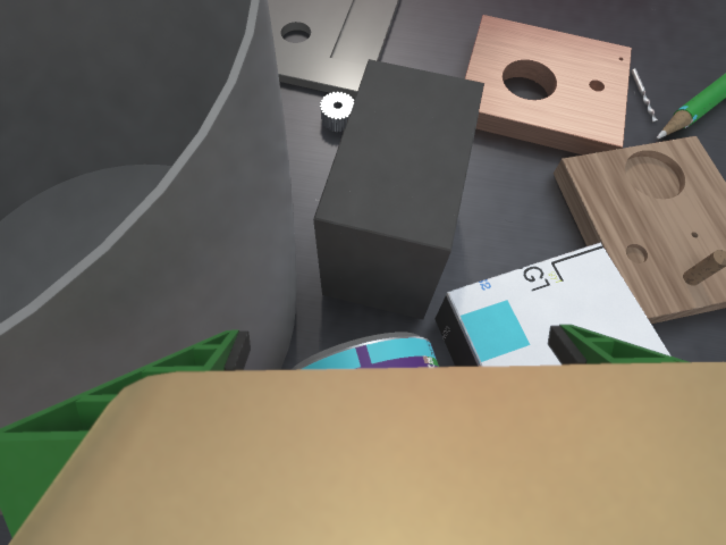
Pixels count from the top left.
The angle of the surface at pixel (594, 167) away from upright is 90 degrees.
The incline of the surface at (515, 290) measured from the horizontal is 0 degrees.
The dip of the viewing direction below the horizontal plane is 65 degrees.
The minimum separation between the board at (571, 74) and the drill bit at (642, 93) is 0.8 cm.
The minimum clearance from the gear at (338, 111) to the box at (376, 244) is 3.4 cm.
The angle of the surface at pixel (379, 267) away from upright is 0 degrees.
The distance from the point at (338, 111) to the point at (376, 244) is 17.4 cm.
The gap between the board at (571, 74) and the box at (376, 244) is 5.8 cm.
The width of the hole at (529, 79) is 4.5 cm.
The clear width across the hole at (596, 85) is 1.3 cm.
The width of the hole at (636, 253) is 1.5 cm.
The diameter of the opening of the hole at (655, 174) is 4.4 cm.
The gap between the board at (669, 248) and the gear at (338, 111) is 16.2 cm.
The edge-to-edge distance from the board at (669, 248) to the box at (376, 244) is 8.0 cm.
